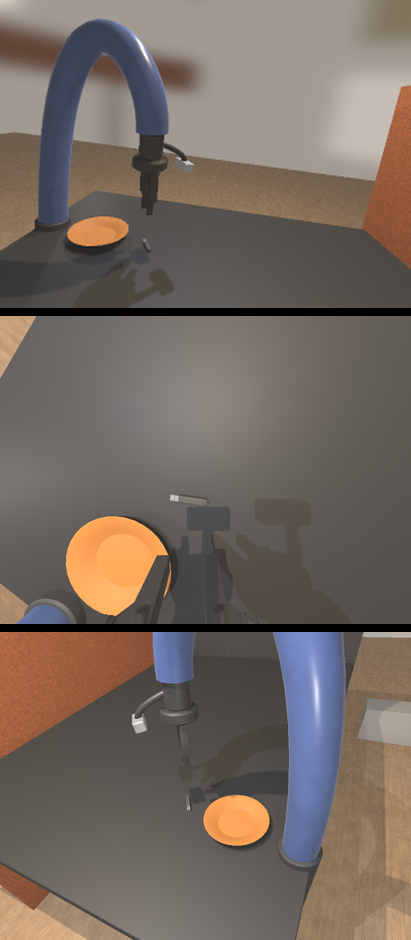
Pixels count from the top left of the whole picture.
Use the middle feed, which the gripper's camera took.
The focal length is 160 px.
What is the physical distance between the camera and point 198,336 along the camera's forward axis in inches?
8.30

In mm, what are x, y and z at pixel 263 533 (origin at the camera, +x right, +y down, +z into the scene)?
(84, 93, 233)

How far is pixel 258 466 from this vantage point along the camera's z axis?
0.22 metres

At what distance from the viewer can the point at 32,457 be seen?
243 millimetres

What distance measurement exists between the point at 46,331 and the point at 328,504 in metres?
0.46

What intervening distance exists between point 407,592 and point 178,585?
33.3 cm

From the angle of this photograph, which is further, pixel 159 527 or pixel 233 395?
pixel 159 527

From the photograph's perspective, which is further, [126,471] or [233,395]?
[126,471]

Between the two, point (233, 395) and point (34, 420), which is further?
point (34, 420)

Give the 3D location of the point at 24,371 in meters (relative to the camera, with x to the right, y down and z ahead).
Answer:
(-0.261, -0.142, 0.230)

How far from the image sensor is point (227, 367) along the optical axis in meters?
0.21

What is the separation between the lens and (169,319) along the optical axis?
21.1 centimetres

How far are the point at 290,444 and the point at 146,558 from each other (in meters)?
0.27

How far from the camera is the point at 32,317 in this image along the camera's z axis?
900mm

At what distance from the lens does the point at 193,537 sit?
0.24 metres

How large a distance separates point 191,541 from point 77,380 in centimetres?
28.7

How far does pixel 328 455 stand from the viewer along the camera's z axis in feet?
0.71
